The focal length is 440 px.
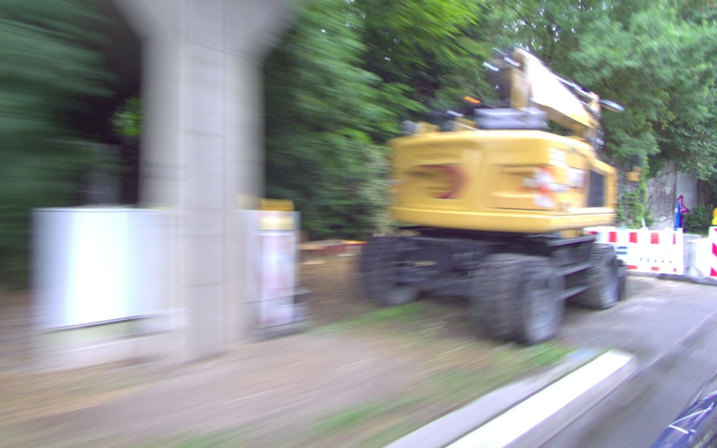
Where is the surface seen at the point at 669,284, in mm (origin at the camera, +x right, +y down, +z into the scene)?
(6202, 1165, 9323)

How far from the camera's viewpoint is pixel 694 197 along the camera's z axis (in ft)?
106

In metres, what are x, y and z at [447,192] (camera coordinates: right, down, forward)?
(1.15, -0.39, 5.85)

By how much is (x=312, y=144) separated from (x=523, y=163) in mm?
4332

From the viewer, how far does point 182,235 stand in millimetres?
4143

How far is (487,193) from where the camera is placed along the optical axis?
559cm

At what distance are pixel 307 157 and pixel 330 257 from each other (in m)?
2.05

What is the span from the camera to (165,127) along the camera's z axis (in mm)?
4251

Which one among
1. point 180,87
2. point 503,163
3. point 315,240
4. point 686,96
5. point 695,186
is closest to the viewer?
point 180,87

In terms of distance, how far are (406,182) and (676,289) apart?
619 cm

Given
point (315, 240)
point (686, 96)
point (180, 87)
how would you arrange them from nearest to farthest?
1. point (180, 87)
2. point (315, 240)
3. point (686, 96)

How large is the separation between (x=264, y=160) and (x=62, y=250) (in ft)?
13.5

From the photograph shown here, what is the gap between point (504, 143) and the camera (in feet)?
18.0

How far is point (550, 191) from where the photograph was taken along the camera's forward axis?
18.0 feet

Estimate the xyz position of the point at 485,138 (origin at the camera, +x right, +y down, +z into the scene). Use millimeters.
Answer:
(1572, -1021, 5551)

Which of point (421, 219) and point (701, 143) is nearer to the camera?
point (421, 219)

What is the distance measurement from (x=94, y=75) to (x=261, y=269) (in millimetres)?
2720

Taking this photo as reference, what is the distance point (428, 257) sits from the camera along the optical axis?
20.3 feet

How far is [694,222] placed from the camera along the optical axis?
31.4 metres

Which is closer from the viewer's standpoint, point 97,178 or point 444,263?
point 444,263

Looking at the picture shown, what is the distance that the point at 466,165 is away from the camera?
225 inches

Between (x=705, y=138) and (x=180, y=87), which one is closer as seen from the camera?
(x=180, y=87)

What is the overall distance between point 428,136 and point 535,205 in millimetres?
1601
